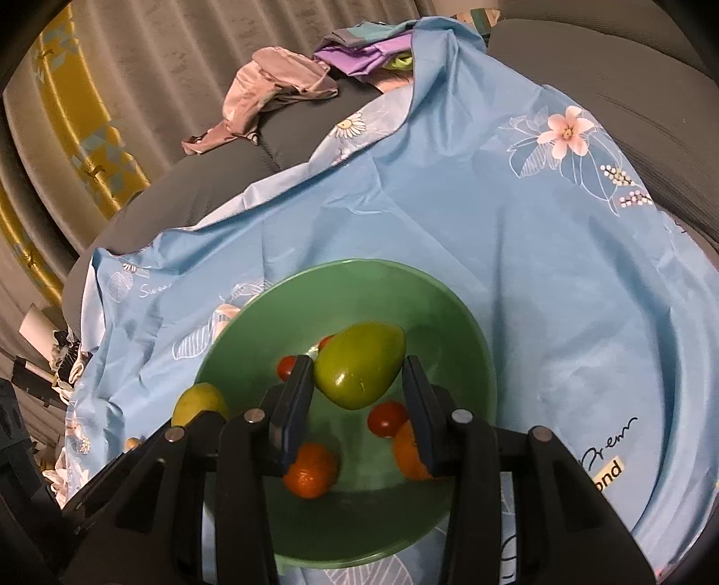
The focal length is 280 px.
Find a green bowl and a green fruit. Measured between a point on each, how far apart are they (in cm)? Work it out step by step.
Green bowl: at (375, 512), depth: about 13.8 cm
Green fruit: at (358, 366), depth: about 10.3 cm
Gap in the image plane: about 11.4 cm
Depth gap = 13.8 - 10.3 = 3.5 cm
Straight-line distance = sqrt(gap in the image plane^2 + depth gap^2) = sqrt(11.4^2 + 3.5^2) = 11.9 cm
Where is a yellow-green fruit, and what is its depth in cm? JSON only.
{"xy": [203, 397], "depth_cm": 12.1}
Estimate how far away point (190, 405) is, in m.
0.116
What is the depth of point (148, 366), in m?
0.294
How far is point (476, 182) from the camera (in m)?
0.375
